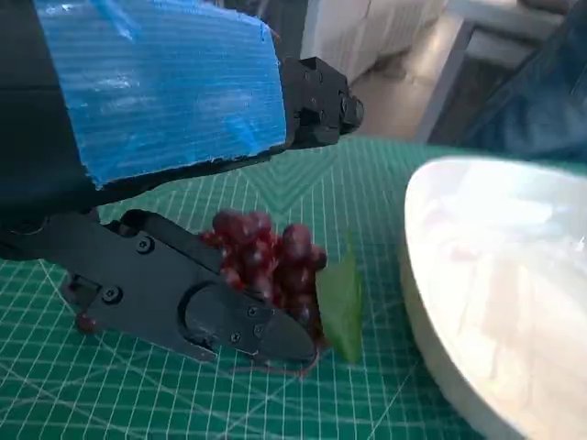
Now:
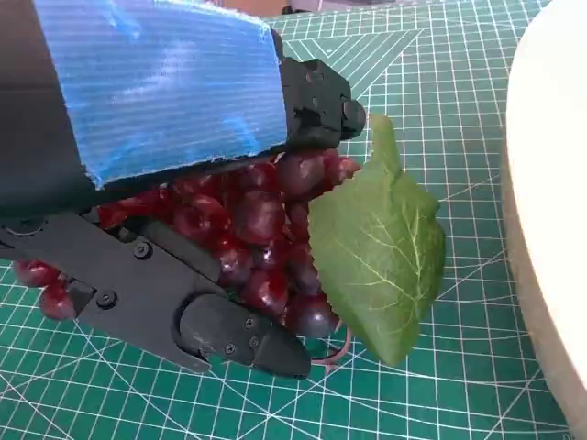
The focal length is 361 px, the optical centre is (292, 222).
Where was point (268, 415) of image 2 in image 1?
[267, 399]
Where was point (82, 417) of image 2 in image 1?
[119, 410]
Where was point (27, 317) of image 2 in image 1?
[48, 336]
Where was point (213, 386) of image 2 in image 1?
[226, 382]
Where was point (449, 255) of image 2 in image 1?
[368, 300]
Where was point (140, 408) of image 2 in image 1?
[170, 400]
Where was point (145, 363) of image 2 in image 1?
[169, 366]
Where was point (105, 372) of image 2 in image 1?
[134, 377]
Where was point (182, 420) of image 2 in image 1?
[205, 406]
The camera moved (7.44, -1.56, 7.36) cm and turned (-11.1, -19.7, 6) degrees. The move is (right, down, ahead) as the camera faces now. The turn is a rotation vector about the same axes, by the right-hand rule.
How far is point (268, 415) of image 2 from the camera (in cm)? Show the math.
In image 1: (267, 399)
Lens distortion: small
Corrected for the turn = (267, 399) rotated by (11.1, 19.7, -6) degrees = (406, 319)
Parallax in x = 406 - 268 = 138 px
Pixels from centre = 406 - 292 = 114 px
Depth = (focal length · move right - pixels from centre · move ahead) / parallax = (361 · 7.44 - 114 · 7.36) / 138 = (2685.84 - 839.04) / 138 = 1846.8 / 138 = 13.4 cm
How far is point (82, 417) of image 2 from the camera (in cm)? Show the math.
In image 1: (119, 410)
Lens distortion: small
Corrected for the turn = (119, 410) rotated by (11.1, 19.7, -6) degrees = (275, 325)
Parallax in x = 275 - 82 = 193 px
Pixels from centre = 275 - 292 = -17 px
Depth = (focal length · move right - pixels from centre · move ahead) / parallax = (361 · 7.44 - (-17) · 7.36) / 193 = (2685.84 - (-125.12)) / 193 = 2810.96 / 193 = 14.6 cm
